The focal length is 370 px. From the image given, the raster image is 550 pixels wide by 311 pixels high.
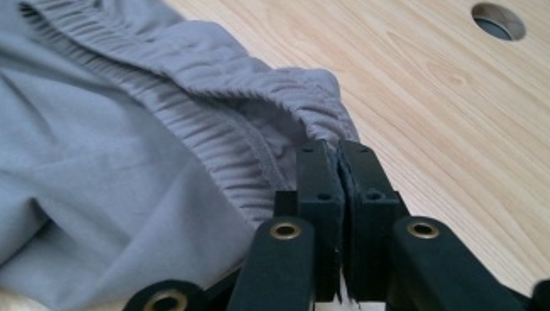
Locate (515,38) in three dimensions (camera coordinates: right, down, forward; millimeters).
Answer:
(206, -101, 296)

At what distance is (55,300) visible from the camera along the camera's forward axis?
155 millimetres

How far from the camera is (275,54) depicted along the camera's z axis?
24.9 cm

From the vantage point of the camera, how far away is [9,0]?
237 mm

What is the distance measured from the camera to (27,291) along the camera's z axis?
0.515 feet

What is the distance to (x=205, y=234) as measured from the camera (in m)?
0.17

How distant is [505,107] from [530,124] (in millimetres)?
20

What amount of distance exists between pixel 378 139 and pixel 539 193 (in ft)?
0.34

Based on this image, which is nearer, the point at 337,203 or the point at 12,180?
the point at 337,203

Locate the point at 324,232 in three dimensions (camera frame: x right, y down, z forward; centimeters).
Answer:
(1.1, 1.7, 8.0)

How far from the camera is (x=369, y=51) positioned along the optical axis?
262mm

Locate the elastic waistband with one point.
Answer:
(200, 88)

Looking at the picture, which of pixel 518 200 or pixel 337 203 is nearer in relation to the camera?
pixel 337 203

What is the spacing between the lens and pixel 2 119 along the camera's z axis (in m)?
0.20

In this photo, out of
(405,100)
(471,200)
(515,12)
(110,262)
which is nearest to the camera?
(110,262)

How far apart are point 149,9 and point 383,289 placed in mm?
234

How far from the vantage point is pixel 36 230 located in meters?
0.18

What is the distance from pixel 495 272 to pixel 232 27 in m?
0.22
